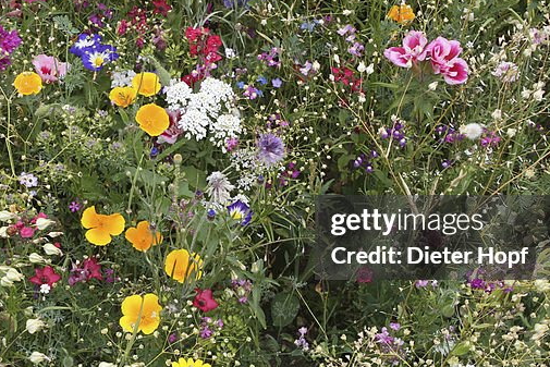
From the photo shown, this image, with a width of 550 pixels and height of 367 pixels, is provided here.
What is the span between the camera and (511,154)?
7.39ft

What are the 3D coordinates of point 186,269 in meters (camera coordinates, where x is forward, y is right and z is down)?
(1.92, -0.20, 0.20)

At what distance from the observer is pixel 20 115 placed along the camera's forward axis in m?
2.27

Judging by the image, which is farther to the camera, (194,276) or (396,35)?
(396,35)

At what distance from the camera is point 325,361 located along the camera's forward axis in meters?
2.22

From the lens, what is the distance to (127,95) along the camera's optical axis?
2107mm

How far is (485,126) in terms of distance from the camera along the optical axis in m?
2.14

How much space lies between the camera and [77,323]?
6.61ft

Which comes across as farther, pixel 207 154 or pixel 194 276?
pixel 207 154

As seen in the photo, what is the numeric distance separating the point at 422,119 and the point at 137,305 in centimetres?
96

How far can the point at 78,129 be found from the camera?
2.09 metres

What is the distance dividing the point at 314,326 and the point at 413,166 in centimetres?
51

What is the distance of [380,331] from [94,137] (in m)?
0.89

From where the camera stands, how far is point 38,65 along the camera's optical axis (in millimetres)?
2291

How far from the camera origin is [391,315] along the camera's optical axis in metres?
2.12

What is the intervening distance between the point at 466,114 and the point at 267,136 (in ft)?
1.93

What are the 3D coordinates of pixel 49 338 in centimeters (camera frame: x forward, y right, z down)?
(191, -52, 36)

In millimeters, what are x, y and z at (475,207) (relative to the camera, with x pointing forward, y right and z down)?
(2136, 499, 57)

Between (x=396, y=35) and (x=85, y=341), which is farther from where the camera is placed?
(x=396, y=35)

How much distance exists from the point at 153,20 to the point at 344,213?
2.83ft

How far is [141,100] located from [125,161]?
26cm
